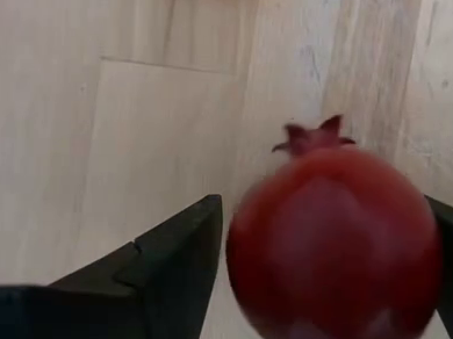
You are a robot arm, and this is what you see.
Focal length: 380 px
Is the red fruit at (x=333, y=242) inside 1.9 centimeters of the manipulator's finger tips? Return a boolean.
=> false
